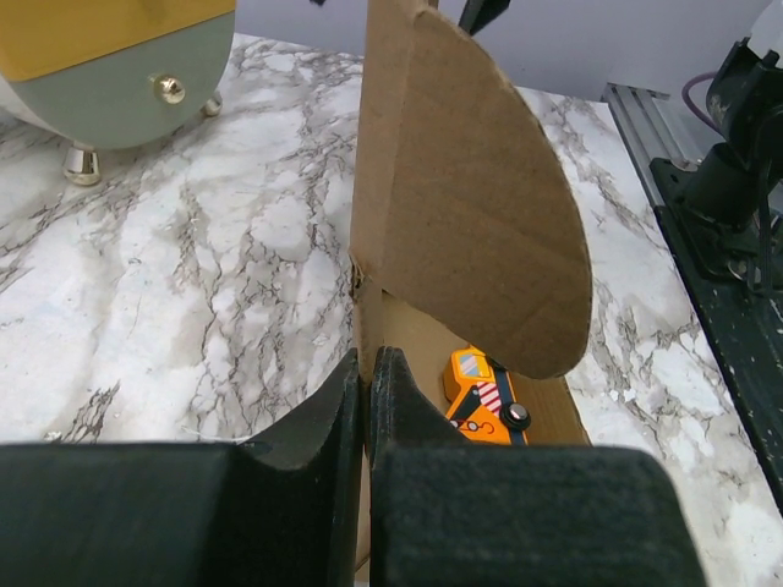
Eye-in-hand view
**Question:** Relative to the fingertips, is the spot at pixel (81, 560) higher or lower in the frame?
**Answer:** Lower.

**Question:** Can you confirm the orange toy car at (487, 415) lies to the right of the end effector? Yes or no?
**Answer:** Yes.

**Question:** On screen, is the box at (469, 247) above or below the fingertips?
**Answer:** Above.

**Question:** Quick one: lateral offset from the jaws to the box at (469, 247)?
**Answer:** Right 23 mm.

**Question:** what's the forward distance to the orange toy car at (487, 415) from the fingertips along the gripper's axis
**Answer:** 30 mm.

